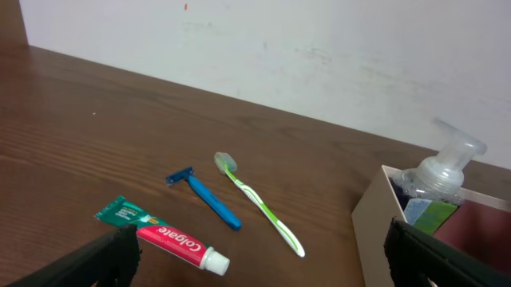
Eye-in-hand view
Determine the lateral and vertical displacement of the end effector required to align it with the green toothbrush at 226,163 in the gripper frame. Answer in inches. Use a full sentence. The in-plane displacement from the gripper axis to the green toothbrush at 226,163 amounts to 1.8 inches to the left and 4.8 inches down.
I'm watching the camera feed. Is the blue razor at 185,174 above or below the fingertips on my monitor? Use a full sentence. In the picture, the blue razor at 185,174 is above the fingertips.
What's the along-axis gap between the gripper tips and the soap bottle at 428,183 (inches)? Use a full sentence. Only counting the approach direction, the soap bottle at 428,183 is forward of the fingertip plane by 6.3 inches.
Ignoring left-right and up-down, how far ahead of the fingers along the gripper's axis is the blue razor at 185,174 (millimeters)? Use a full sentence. Only counting the approach direction, the blue razor at 185,174 is forward of the fingertip plane by 222 millimeters.
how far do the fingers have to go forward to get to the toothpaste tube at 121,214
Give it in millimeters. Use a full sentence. The approach-axis offset between the TCP and the toothpaste tube at 121,214 is 142 millimeters.
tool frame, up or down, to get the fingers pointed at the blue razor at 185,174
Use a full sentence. To aim directly at the blue razor at 185,174, the end effector must shift, in its own frame, down.
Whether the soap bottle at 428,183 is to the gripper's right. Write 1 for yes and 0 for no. 1
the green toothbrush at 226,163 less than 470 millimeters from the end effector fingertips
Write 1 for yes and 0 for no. 1
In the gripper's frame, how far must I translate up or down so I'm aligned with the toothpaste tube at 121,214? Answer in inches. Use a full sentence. The gripper's vertical error to the toothpaste tube at 121,214, expressed in its own frame, is 4.5 inches down.
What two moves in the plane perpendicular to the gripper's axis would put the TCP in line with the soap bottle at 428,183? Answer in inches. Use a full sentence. In the end effector's frame, pointing the fingers straight at the soap bottle at 428,183 calls for a shift of 7.3 inches to the right and 3.5 inches down.
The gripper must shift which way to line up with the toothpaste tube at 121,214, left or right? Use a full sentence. To reach the toothpaste tube at 121,214, the hand has to go left.
